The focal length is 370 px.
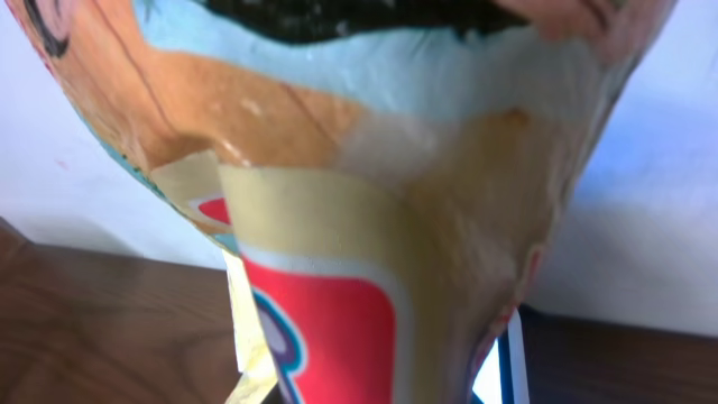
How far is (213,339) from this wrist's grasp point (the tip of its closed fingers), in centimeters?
31.9

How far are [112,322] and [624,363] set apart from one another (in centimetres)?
50.1

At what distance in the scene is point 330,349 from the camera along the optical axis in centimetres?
5.8

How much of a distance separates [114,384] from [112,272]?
198 millimetres

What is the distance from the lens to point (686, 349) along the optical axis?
0.242 meters

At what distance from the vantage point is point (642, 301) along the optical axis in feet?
0.855

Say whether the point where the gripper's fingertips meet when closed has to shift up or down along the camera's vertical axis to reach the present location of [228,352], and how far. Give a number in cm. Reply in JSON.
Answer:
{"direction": "down", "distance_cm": 11.0}

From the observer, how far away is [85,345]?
40.6 centimetres

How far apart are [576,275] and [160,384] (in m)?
0.375

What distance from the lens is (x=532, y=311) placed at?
0.959ft

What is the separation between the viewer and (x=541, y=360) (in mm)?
261

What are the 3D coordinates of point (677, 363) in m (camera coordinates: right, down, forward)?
(0.212, 0.107, 0.238)

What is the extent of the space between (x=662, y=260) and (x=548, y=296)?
79 mm

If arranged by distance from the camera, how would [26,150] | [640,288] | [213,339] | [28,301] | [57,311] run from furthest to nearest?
[28,301], [57,311], [26,150], [213,339], [640,288]

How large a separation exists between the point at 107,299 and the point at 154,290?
71 mm

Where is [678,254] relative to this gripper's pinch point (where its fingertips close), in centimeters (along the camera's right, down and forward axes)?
(21.3, 0.1, 14.3)

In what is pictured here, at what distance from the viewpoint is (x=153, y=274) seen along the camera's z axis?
18.54 inches

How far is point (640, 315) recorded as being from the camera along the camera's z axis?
10.28 inches

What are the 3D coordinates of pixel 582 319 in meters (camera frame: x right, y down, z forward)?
(0.173, 0.091, 0.275)

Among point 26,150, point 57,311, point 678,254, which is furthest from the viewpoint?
point 57,311

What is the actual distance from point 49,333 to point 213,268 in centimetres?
21.2

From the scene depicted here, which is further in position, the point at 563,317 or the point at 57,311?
the point at 57,311

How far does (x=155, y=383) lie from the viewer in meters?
0.341

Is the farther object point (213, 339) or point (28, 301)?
point (28, 301)

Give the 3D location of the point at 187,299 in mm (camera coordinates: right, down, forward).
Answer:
(-193, 113, 416)

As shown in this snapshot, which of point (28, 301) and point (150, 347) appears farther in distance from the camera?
point (28, 301)

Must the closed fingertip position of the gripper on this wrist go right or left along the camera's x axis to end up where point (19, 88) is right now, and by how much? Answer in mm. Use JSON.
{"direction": "left", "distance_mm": 337}
